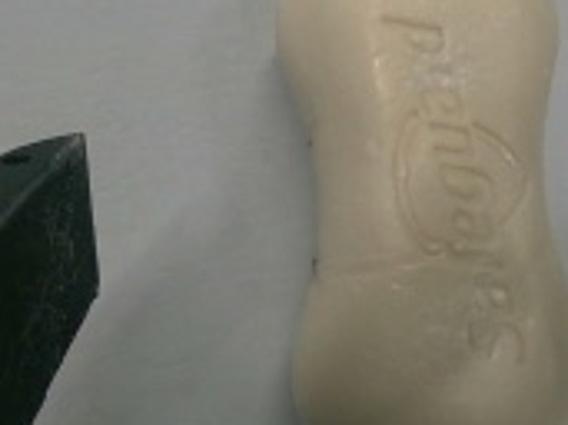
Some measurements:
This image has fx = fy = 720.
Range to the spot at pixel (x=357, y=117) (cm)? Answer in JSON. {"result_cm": 12.0}
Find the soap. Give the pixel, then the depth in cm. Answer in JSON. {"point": [433, 200], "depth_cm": 11.7}
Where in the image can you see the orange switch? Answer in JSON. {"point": null}
